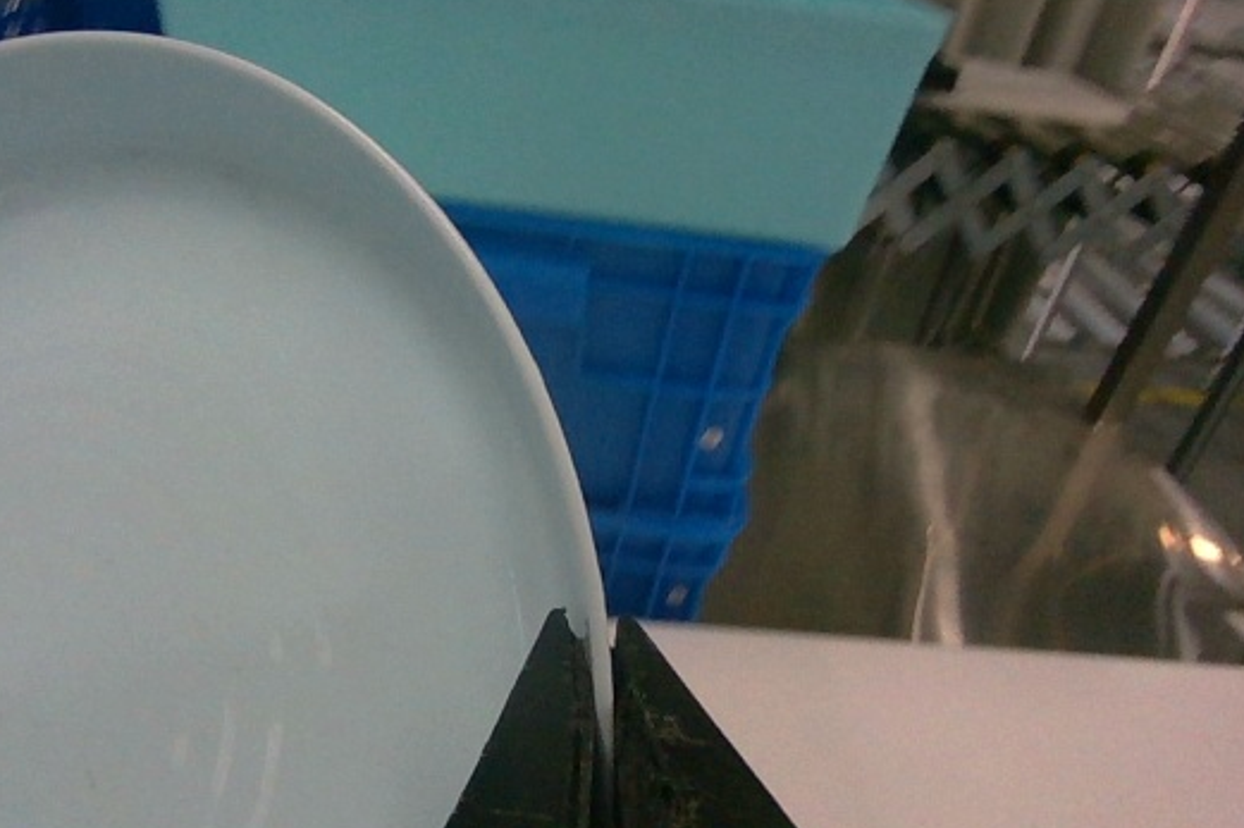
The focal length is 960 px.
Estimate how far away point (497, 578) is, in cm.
11.3
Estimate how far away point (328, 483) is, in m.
0.123
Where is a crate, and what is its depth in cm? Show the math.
Pixel: (571, 63)
Edge pixels: (163, 10), (905, 107)
Span in pixels = √((905 − 163)² + (107 − 10)²) = 748 px
True span ≈ 30.3 cm
Distance = focal length × true span / span in pixels = 960 × 30.3 / 748 = 38.9 cm
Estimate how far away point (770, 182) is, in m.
0.411
